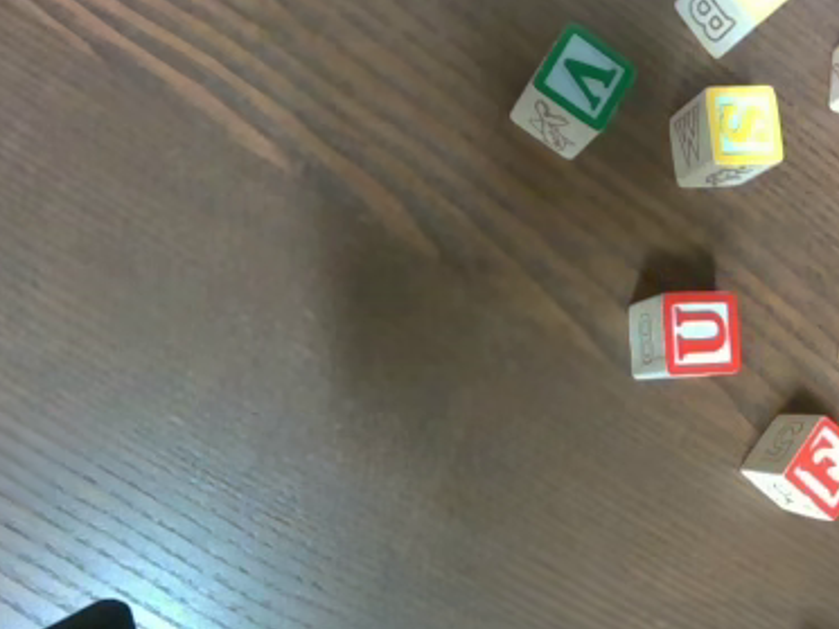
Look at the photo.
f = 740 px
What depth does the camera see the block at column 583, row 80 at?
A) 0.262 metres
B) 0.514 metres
A)
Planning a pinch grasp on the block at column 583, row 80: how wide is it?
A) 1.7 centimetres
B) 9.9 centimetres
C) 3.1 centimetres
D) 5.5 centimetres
C)
